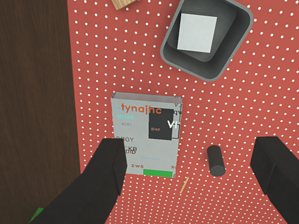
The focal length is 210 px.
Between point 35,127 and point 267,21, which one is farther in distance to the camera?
point 35,127

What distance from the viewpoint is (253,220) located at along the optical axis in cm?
52.0

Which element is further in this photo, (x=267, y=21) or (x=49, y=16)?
(x=49, y=16)

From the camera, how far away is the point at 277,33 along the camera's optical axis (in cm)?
29.5

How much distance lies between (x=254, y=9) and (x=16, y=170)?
1.939 metres

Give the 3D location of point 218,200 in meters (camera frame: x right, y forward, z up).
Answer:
(0.169, 0.498, -0.215)

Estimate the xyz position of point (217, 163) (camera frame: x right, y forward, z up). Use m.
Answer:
(0.124, 0.371, -0.093)

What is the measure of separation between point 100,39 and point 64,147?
4.364 feet

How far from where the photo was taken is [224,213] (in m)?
0.519

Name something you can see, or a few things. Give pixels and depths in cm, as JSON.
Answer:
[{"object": "cylinder", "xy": [215, 161], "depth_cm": 37.6}, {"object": "block", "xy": [196, 31], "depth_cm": 26.7}, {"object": "bin", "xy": [223, 41], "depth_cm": 30.4}, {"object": "book", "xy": [148, 131], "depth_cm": 38.9}]

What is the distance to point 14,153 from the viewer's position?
1616 millimetres

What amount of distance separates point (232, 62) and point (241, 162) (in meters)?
0.220

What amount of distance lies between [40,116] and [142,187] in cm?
113.1

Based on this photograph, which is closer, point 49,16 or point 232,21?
point 232,21

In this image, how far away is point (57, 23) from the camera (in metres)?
1.078

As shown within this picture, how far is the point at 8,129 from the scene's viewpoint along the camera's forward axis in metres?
1.500

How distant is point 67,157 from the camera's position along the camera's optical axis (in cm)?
156.3

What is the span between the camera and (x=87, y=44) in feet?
1.141
